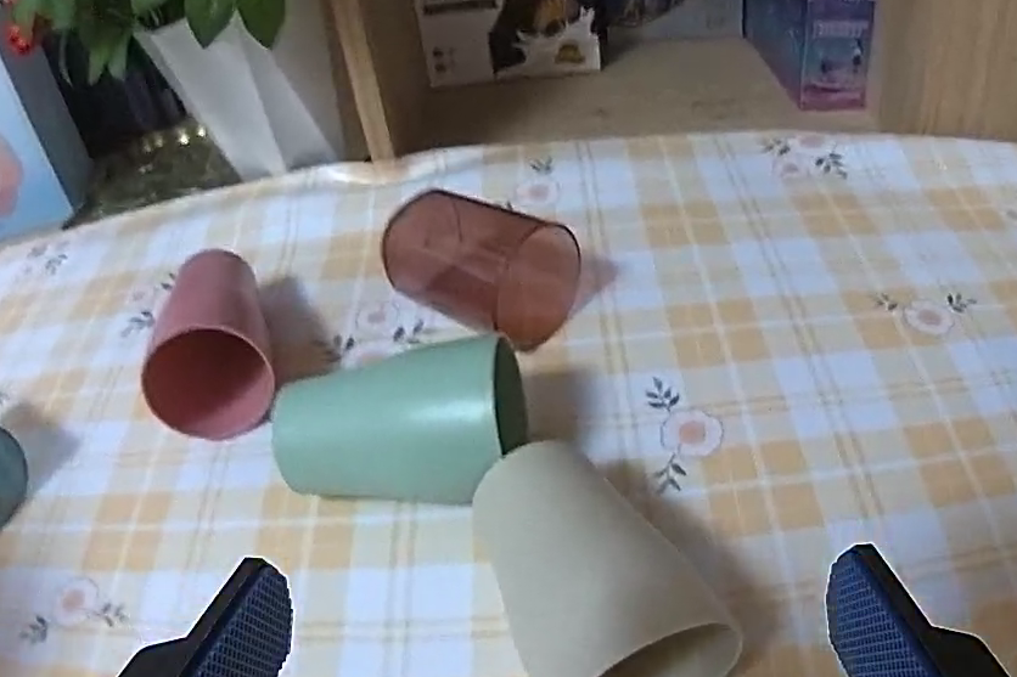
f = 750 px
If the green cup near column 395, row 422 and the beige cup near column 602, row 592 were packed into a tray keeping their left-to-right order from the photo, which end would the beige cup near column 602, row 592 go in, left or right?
right
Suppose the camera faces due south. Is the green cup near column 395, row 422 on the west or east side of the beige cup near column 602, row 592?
east
